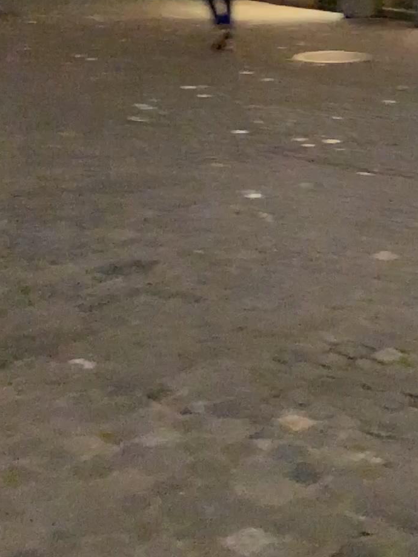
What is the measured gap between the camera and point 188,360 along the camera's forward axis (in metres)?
2.87

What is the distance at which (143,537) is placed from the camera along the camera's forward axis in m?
2.07

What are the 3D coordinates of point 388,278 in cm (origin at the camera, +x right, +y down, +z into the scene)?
(65, 0, 344)

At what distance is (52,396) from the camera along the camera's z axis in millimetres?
2696

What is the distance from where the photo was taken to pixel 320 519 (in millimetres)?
2094

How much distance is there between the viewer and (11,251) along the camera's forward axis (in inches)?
151

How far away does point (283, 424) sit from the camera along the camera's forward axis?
2.49 metres

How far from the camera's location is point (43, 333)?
122 inches

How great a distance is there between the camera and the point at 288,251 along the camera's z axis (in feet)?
12.3

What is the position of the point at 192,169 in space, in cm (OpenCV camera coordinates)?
(-8, -55, 493)

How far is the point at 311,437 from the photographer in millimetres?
2423
